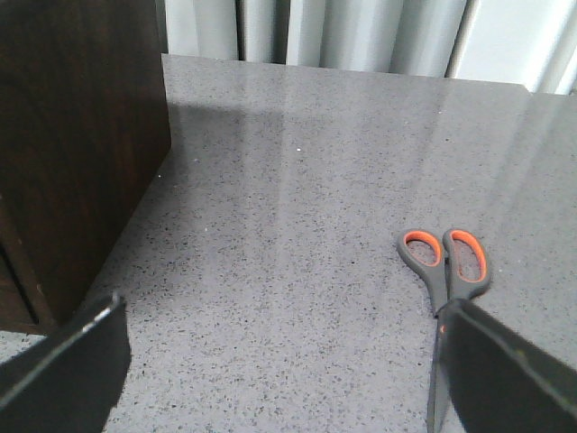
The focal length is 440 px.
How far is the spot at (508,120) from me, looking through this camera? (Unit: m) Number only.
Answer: 0.588
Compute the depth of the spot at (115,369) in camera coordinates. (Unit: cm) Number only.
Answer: 9.2
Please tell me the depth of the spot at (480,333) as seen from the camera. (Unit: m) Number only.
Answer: 0.090
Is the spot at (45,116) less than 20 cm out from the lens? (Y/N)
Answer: N.
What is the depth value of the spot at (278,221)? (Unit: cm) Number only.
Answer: 40.8
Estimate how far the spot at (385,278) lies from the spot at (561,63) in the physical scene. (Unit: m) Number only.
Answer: 0.494
